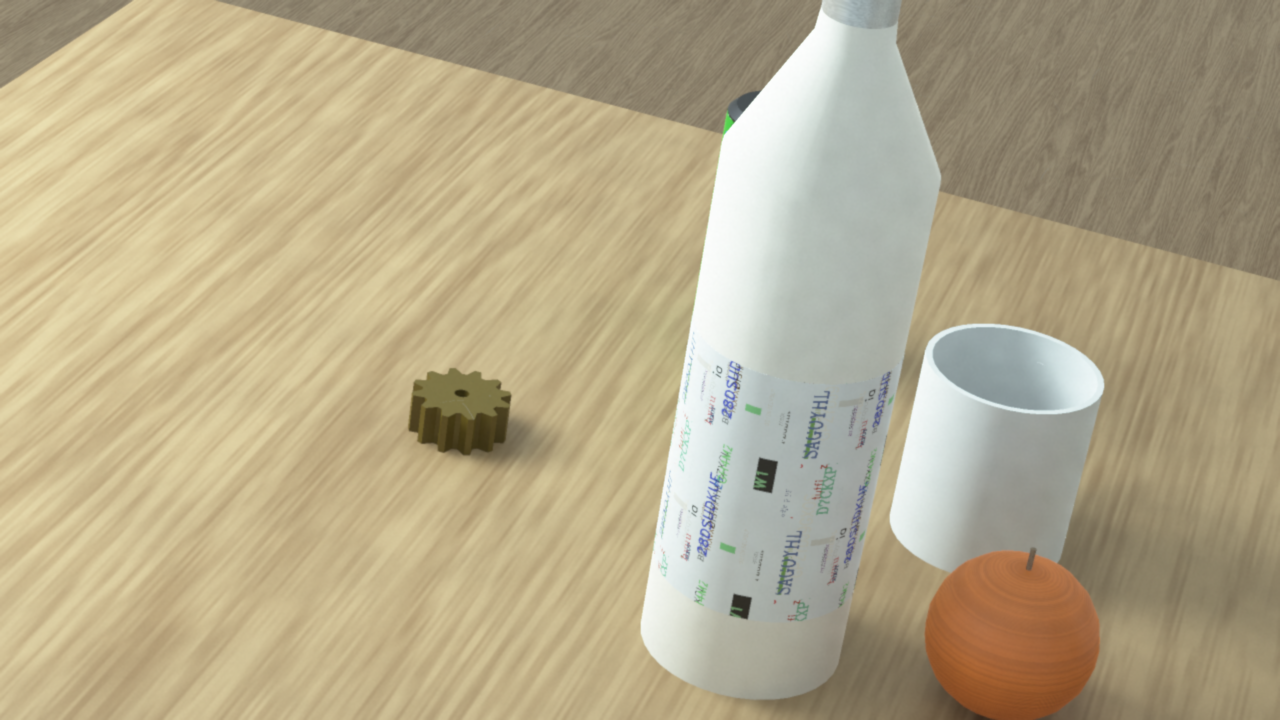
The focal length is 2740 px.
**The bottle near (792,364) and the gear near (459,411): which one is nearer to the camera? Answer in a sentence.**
Weighing the bottle near (792,364) against the gear near (459,411) for camera distance, the nearer is the bottle.

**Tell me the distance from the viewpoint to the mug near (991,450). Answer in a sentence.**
Measured from the camera, the mug near (991,450) is 1.24 metres away.

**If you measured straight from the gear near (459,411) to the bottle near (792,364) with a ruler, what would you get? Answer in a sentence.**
The gear near (459,411) and the bottle near (792,364) are 0.26 metres apart.

